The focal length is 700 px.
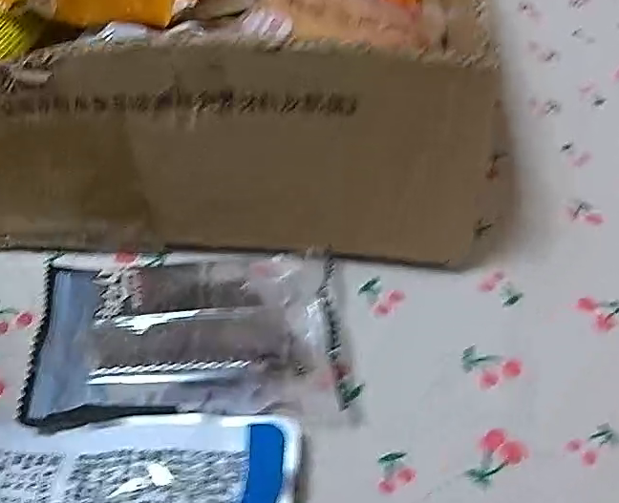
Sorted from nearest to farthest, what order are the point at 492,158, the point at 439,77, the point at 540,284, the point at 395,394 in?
the point at 439,77 → the point at 395,394 → the point at 540,284 → the point at 492,158

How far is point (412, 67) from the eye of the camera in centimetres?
16.8

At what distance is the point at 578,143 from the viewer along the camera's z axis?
0.885 feet

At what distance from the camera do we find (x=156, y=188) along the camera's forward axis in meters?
0.205

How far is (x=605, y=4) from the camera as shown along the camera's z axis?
35.6 centimetres

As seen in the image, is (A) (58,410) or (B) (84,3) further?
(B) (84,3)

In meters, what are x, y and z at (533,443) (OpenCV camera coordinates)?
(0.062, 0.049, 0.182)

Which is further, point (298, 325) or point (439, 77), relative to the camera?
point (298, 325)

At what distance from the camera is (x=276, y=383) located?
0.190 m

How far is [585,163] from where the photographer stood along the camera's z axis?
0.261 metres

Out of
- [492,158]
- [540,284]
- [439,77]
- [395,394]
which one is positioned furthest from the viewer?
[492,158]

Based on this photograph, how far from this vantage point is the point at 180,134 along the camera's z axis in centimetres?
18.9

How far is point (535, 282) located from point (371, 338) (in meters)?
0.059

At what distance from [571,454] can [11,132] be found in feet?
0.593

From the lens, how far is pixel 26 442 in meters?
0.183

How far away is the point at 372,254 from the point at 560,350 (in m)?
0.064

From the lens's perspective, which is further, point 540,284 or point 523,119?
point 523,119

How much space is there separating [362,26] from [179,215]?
0.092 meters

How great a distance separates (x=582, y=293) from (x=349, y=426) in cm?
9.0

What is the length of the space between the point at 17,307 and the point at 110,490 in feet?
0.250

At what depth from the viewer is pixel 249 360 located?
0.621 ft

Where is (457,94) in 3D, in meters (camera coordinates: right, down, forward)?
(0.037, -0.039, 0.173)

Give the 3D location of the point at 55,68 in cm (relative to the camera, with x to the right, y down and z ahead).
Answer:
(-6.3, -5.0, 17.4)
